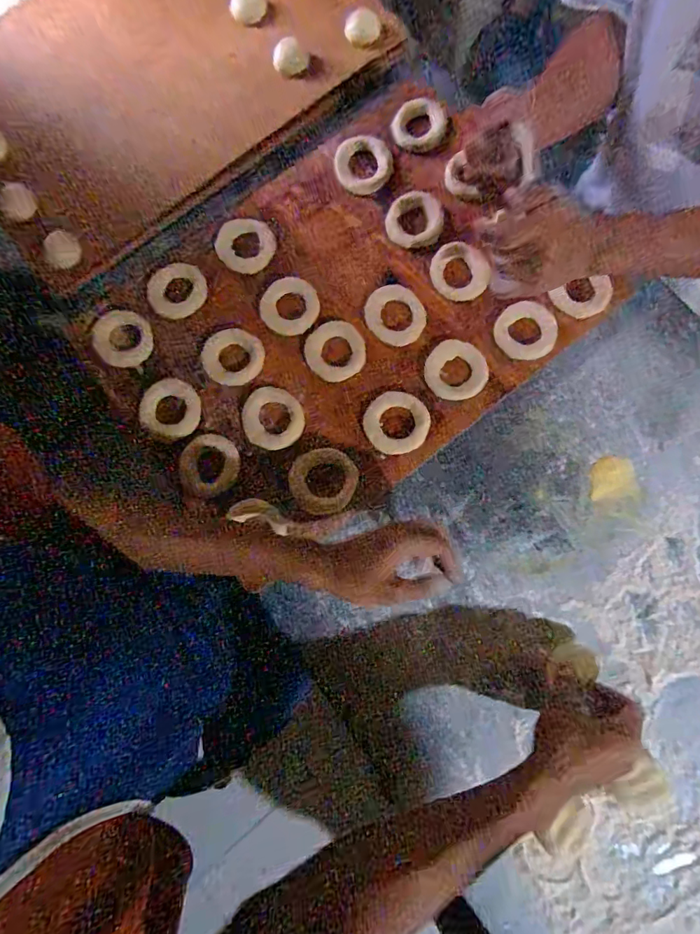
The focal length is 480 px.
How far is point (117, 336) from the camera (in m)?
0.581
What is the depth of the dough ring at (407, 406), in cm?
55.3
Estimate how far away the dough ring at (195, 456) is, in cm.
56.3
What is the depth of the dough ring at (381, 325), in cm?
58.4
